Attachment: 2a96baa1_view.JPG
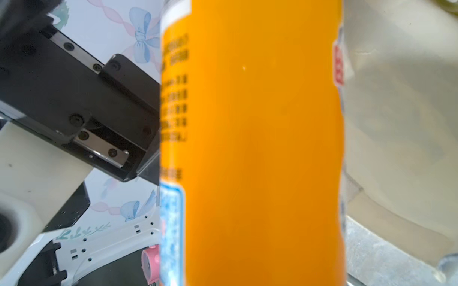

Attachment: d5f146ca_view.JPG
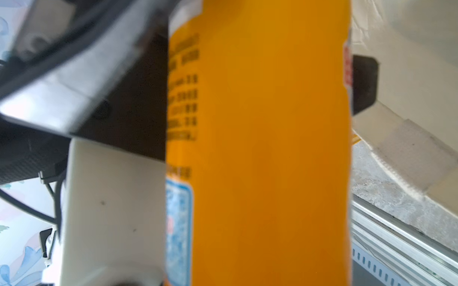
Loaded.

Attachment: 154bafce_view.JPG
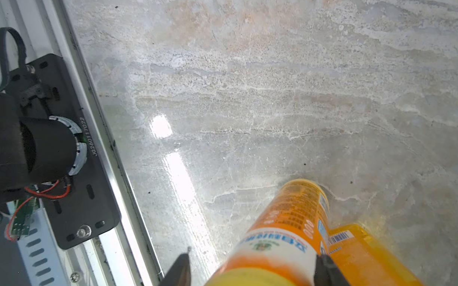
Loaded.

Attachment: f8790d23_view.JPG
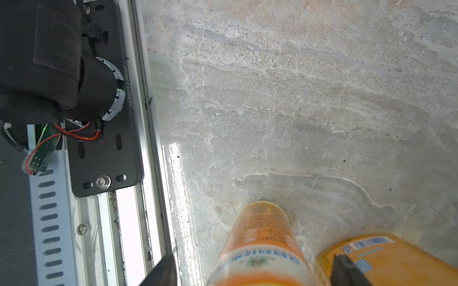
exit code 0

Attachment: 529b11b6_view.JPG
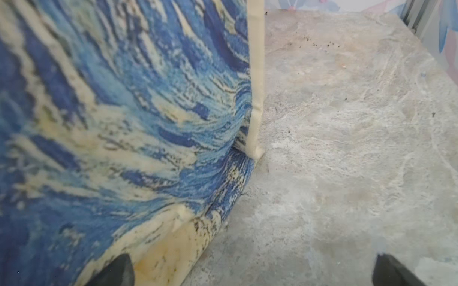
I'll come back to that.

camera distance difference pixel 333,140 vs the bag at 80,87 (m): 0.153
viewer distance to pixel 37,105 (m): 0.074
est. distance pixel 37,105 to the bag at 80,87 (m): 0.011
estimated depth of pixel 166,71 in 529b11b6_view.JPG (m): 0.108
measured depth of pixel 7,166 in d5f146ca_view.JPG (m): 0.154
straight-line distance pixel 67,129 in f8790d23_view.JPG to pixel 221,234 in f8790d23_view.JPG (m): 0.193
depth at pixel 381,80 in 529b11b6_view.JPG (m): 0.286
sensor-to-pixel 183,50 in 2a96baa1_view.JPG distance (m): 0.062
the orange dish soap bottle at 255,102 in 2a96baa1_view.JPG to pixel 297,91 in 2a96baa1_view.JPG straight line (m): 0.011
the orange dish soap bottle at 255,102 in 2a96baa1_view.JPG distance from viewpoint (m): 0.058
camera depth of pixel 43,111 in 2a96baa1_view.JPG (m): 0.147
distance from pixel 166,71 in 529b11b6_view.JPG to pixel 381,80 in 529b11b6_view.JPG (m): 0.283
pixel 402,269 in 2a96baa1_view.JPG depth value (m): 0.351
